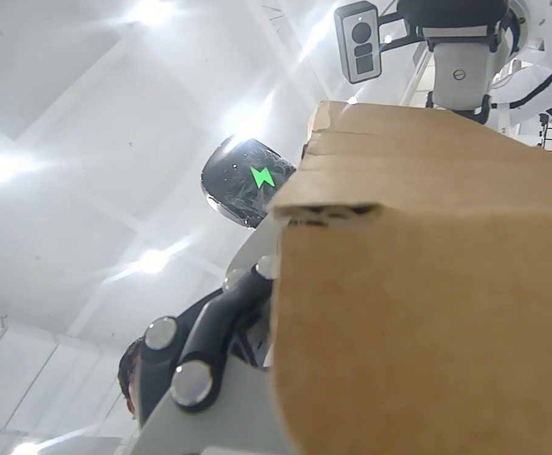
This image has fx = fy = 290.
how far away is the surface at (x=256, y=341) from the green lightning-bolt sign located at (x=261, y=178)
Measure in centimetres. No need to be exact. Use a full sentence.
The surface at (x=256, y=341) lies at a distance from the green lightning-bolt sign located at (x=261, y=178) of about 49 cm.
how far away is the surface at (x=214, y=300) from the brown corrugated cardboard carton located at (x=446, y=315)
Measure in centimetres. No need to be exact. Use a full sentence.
The surface at (x=214, y=300) lies at a distance from the brown corrugated cardboard carton located at (x=446, y=315) of about 6 cm.
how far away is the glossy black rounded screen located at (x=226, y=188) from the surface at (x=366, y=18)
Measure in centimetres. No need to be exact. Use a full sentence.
The glossy black rounded screen located at (x=226, y=188) lies at a distance from the surface at (x=366, y=18) of about 38 cm.
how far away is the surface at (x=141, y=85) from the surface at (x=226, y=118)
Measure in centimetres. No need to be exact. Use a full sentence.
The surface at (x=141, y=85) lies at a distance from the surface at (x=226, y=118) of about 112 cm.
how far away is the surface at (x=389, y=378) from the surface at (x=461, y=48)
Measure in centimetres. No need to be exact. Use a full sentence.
The surface at (x=389, y=378) lies at a distance from the surface at (x=461, y=48) of about 23 cm.
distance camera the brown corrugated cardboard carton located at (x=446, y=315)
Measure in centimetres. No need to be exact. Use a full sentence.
From the lens, the brown corrugated cardboard carton located at (x=446, y=315) is about 5 cm away.
